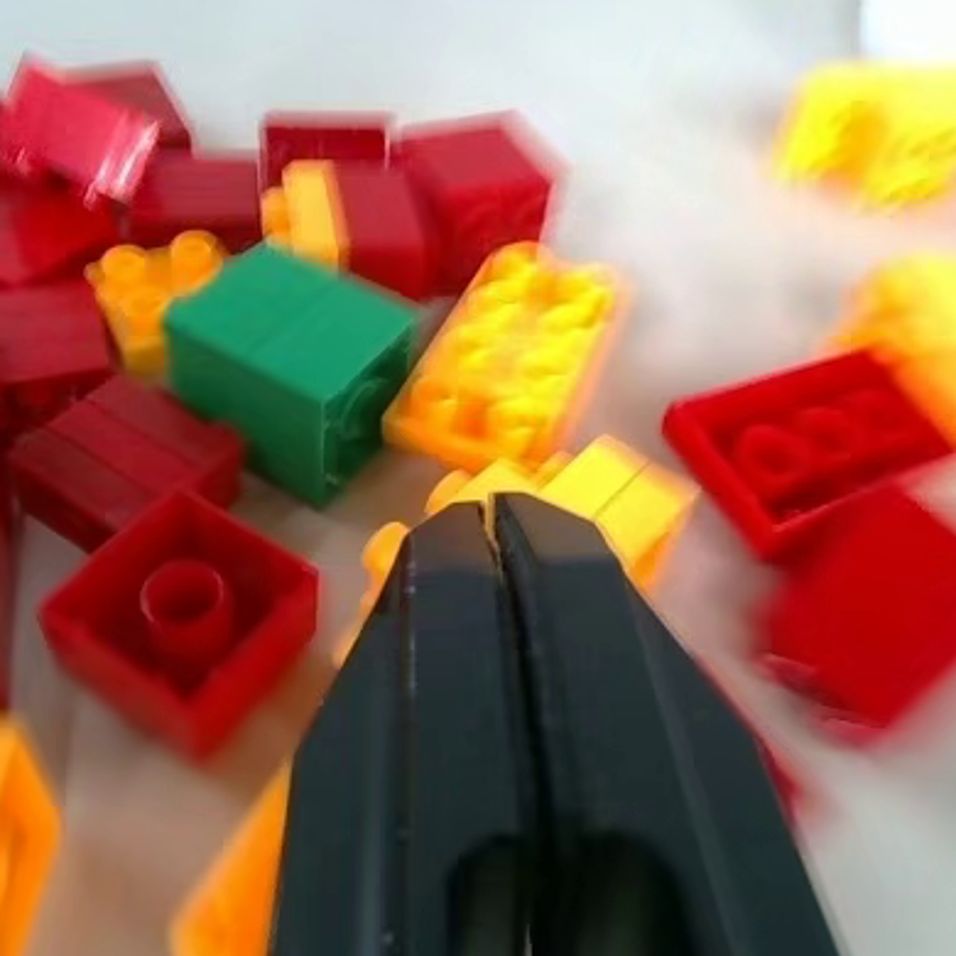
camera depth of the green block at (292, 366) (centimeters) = 16
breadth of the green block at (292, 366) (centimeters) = 4
